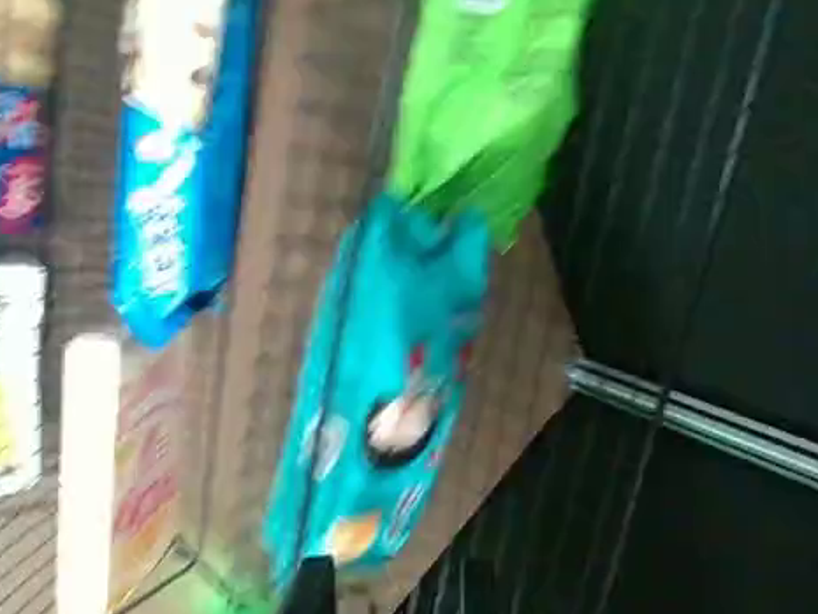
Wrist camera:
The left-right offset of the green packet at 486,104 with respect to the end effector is 0.9 inches right.
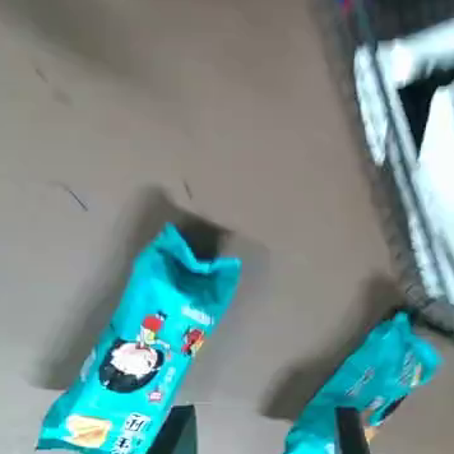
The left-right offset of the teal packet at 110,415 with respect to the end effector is 3.2 inches left.
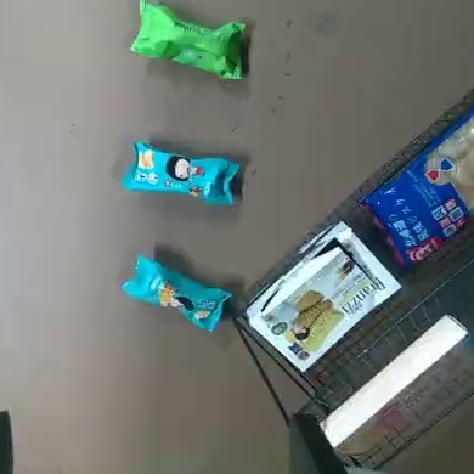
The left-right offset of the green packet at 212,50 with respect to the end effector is 1.6 inches right.
